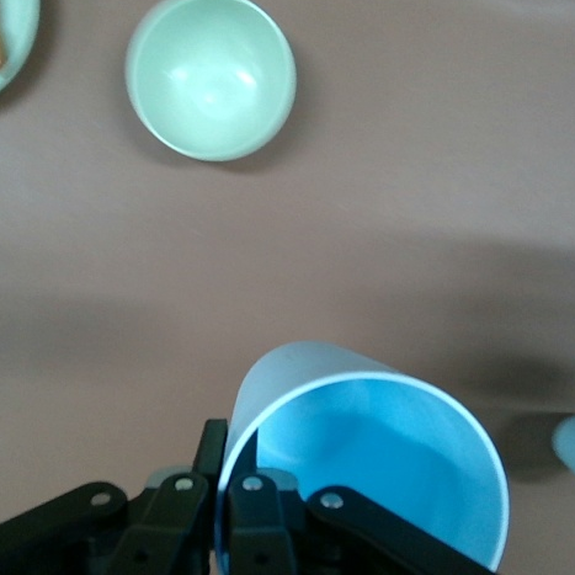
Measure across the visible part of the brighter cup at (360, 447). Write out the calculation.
True size: about 7.7 cm
Endpoints: (231, 427), (504, 471)
Size in the image = sqrt((504 - 231)^2 + (471 - 427)^2) = 277 px
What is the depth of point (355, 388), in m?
0.203
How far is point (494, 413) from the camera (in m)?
0.488
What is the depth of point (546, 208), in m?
0.466
